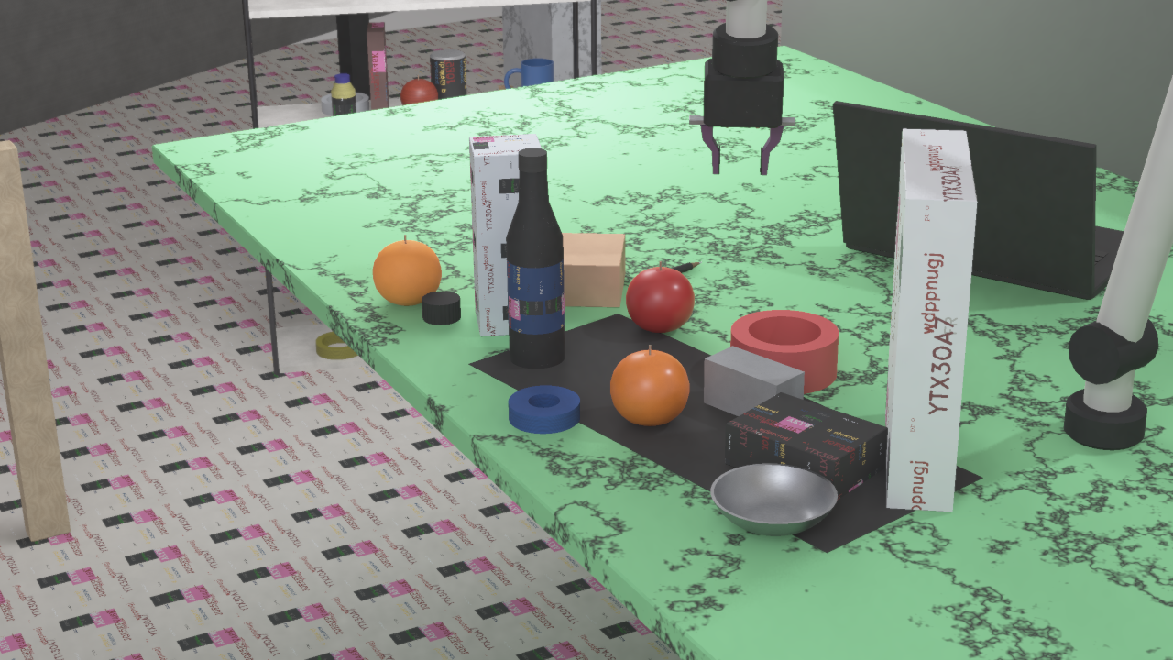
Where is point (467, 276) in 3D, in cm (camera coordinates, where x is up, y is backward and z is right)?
(6.4, -219.3, -14.2)

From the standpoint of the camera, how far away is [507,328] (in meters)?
2.026

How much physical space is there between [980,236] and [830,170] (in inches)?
17.28

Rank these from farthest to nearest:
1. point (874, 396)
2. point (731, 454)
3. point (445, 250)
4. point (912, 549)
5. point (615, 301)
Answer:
1. point (445, 250)
2. point (615, 301)
3. point (874, 396)
4. point (731, 454)
5. point (912, 549)

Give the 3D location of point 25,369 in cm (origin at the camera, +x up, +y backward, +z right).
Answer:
(-6.7, -309.5, -95.0)

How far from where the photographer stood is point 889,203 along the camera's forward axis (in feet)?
7.178

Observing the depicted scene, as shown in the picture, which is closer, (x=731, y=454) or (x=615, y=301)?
(x=731, y=454)

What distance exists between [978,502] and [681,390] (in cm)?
30.7

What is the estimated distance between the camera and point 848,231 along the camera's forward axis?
2.248 m

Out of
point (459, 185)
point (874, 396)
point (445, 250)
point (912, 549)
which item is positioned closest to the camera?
point (912, 549)

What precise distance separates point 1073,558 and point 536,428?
0.530m

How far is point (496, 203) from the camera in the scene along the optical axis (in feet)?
6.452

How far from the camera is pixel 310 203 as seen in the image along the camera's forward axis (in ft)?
8.010

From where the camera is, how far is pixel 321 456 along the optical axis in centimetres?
350.3

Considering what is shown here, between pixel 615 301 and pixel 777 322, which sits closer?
pixel 777 322

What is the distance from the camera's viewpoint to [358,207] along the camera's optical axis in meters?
2.423

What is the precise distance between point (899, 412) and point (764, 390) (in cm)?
20.7

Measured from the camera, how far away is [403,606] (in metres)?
3.009

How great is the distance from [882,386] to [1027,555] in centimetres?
35.4

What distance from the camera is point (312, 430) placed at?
3608 millimetres

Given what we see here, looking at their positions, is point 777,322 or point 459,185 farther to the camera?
point 459,185

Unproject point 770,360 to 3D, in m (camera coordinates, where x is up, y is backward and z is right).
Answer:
(-0.031, -1.839, 0.185)

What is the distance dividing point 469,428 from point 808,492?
1.178 ft
